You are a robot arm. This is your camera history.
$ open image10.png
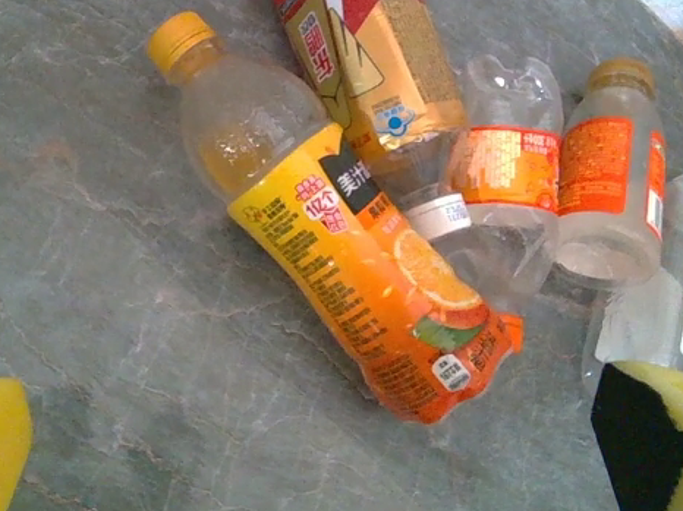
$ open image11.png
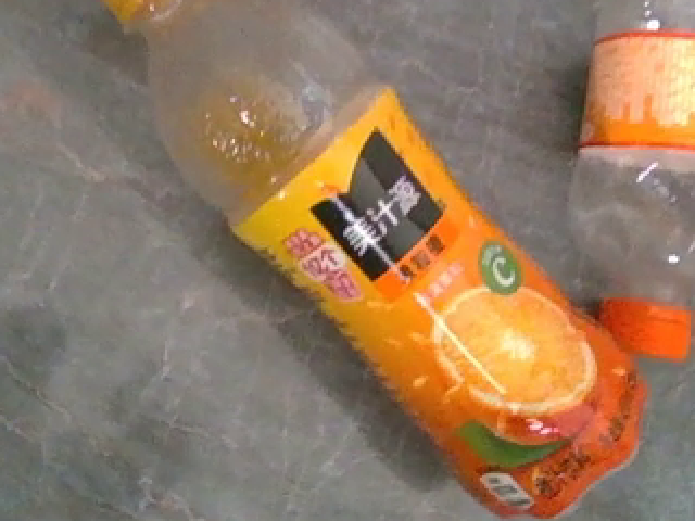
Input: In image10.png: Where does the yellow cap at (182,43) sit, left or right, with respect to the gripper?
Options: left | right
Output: left
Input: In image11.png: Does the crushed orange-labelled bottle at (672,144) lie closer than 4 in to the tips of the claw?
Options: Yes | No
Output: No
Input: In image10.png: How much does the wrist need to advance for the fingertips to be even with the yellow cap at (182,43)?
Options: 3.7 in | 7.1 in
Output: 7.1 in
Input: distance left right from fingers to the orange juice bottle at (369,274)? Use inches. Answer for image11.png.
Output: 0.5 in to the right
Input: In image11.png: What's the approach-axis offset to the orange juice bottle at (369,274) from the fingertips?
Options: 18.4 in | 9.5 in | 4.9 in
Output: 4.9 in
